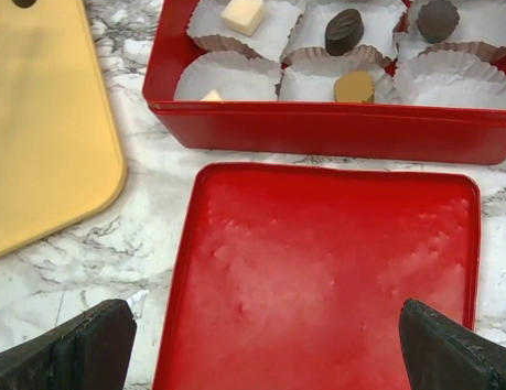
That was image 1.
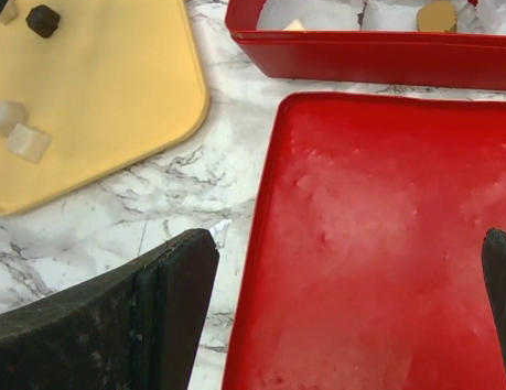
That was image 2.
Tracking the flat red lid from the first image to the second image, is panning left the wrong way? yes
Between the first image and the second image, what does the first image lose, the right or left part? left
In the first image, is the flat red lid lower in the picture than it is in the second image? yes
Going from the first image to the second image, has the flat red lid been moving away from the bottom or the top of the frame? the bottom
